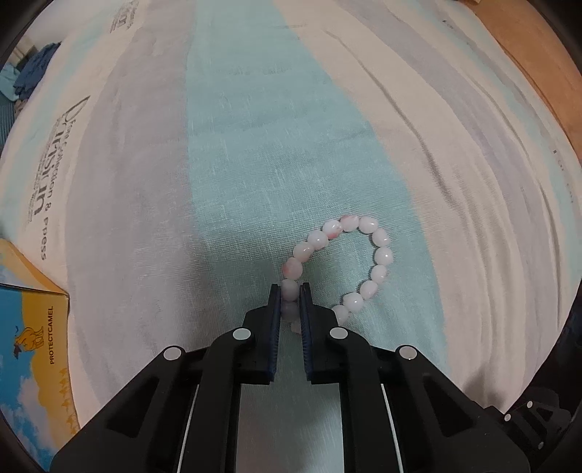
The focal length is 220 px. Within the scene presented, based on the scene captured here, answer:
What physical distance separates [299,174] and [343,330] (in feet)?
0.332

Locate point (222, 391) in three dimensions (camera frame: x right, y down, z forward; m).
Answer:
(-0.019, 0.043, 0.051)

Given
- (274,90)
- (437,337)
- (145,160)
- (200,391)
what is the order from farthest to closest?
(274,90) → (145,160) → (437,337) → (200,391)

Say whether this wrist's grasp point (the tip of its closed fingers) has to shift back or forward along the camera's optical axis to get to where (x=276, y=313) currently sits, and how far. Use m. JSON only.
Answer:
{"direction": "back", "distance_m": 0.036}

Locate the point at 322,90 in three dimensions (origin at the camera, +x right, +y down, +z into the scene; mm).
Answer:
(30, -133, 168)

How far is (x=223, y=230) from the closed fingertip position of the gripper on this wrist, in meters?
0.056

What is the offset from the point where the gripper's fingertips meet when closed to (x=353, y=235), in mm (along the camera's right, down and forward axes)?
(39, -37, 1)

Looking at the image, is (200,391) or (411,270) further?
(411,270)

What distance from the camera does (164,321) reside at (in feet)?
0.378

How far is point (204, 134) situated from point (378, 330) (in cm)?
18.4

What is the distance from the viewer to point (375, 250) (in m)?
0.130

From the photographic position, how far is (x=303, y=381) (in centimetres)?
11.3

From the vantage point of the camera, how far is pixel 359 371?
58mm

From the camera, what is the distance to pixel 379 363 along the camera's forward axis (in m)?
0.067

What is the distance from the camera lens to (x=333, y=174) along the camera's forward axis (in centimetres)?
14.3

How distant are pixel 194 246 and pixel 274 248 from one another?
0.163 ft

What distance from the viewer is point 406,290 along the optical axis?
4.96 inches

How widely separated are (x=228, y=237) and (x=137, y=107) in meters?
0.183

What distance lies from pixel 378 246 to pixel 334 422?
120mm

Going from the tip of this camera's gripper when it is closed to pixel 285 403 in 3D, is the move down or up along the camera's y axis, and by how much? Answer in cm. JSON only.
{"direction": "down", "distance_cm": 6.5}

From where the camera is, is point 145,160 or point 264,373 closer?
point 264,373

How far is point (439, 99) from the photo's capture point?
0.586ft

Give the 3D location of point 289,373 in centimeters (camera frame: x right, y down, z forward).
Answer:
(0.0, 7.8, 11.4)

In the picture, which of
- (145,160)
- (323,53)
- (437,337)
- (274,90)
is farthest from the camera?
(323,53)

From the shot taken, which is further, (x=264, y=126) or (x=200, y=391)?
(x=264, y=126)

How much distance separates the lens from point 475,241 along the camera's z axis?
137 mm

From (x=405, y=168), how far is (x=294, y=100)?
0.106m
